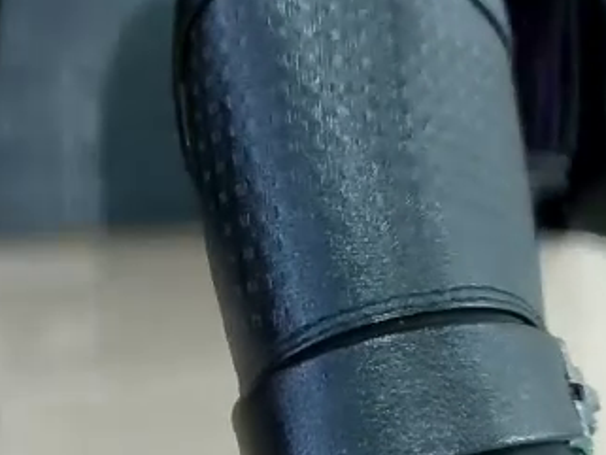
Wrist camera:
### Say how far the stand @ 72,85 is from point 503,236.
9.9 inches

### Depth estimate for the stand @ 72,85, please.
12.3 inches

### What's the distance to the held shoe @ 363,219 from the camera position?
4.4 inches

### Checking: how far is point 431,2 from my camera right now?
5.0 inches

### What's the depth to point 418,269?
4.3 inches

